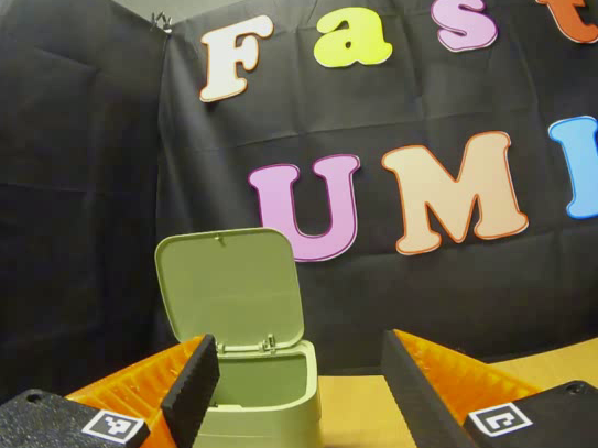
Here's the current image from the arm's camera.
The straight-line distance between the surface at (395,422) and the surface at (506,54) is 1.01 m.
In camera coordinates, the surface at (489,22) has a depth of 0.71 m.
The estimated depth of the surface at (304,190) from the camera is 0.88 m.
In the real scene, the surface at (446,269) and the surface at (163,231) are separated by 0.81 m, point to point.
Depth comparison of the surface at (163,231) and the surface at (435,32): the farther is the surface at (163,231).
The actual distance between the surface at (489,22) and the surface at (435,32) is close to 0.17 m.
